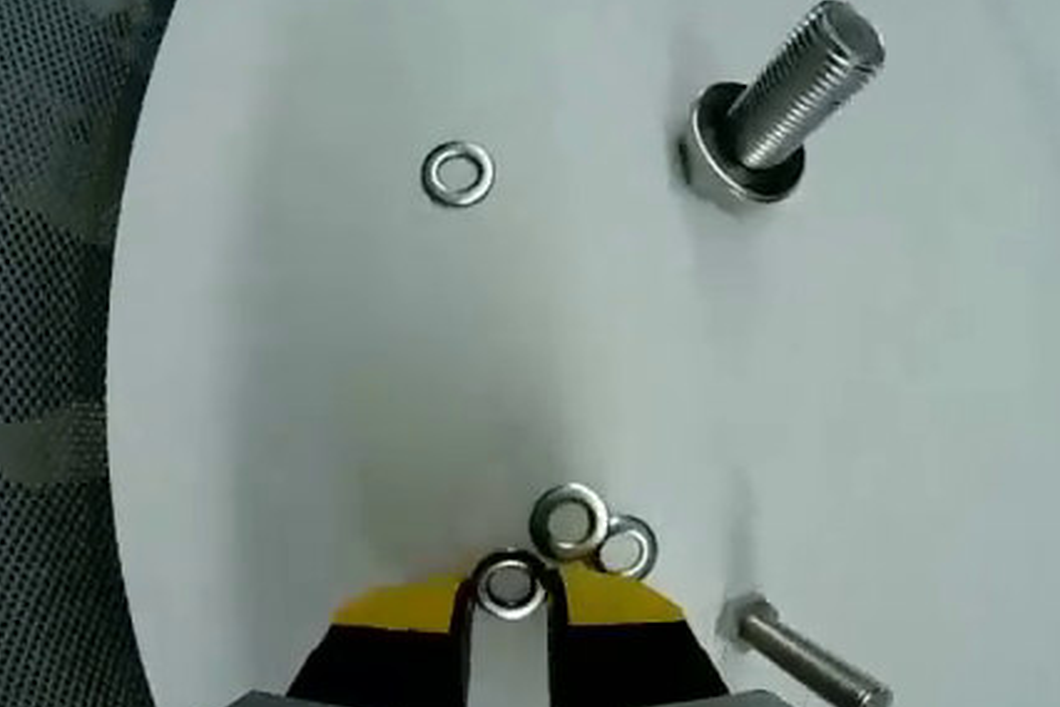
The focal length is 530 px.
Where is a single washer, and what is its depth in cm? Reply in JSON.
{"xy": [456, 177], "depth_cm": 14.0}
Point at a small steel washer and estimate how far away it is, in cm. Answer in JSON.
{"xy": [508, 591], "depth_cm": 12.5}
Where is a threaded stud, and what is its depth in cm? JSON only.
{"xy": [785, 108], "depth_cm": 10.1}
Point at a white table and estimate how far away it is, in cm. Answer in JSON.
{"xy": [399, 369], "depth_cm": 13.3}
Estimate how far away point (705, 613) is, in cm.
12.5
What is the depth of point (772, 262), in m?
0.139
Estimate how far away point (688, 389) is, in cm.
13.3
